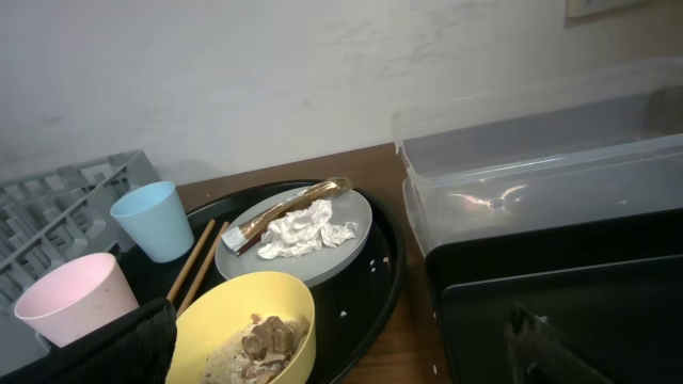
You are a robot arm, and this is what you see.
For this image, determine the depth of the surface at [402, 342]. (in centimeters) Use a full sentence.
The camera is separated from the surface at [402, 342] by 27.7 cm.
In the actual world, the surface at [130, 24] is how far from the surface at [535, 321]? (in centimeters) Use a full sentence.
The straight-line distance between the surface at [130, 24] and the surface at [535, 321] is 64.9 cm.
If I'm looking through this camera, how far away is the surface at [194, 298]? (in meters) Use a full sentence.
Along the camera's viewing axis, the surface at [194, 298] is 0.375 m out.
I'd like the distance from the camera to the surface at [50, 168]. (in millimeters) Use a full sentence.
Along the camera's viewing axis, the surface at [50, 168] is 650 mm out.
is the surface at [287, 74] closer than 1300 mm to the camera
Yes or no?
Yes
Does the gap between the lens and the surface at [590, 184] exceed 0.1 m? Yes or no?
Yes
